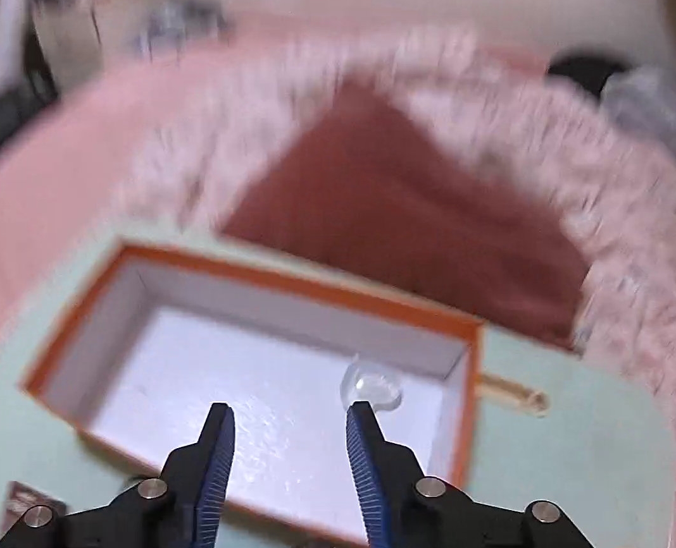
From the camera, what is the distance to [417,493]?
7.3cm

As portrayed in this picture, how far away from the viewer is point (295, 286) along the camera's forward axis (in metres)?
0.230

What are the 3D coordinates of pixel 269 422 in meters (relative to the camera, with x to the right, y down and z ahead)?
(-0.042, 0.093, 0.228)

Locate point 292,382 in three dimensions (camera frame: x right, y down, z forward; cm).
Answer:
(-2.9, 7.1, 24.6)

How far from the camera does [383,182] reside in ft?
1.059

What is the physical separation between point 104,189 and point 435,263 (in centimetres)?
63.1

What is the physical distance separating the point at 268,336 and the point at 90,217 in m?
0.518

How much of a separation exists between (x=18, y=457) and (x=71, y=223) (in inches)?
20.09

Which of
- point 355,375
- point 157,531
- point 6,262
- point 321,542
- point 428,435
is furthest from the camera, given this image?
point 6,262

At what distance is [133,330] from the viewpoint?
260mm

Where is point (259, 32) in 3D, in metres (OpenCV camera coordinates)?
(-0.246, -0.870, 1.177)

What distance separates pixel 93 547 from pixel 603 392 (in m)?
0.333

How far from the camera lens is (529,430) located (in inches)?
9.14

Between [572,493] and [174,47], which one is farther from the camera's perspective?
[174,47]

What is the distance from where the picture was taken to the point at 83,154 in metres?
0.710

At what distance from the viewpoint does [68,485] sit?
184 mm

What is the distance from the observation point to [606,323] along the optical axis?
0.440m

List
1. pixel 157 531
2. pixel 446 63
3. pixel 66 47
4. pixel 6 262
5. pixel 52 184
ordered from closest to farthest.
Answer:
pixel 157 531 < pixel 6 262 < pixel 52 184 < pixel 446 63 < pixel 66 47

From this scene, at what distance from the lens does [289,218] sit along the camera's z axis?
1.069 ft

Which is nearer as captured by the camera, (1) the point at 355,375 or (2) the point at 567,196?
(1) the point at 355,375

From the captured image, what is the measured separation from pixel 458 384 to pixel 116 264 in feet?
0.782

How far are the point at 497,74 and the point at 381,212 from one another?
2.270ft
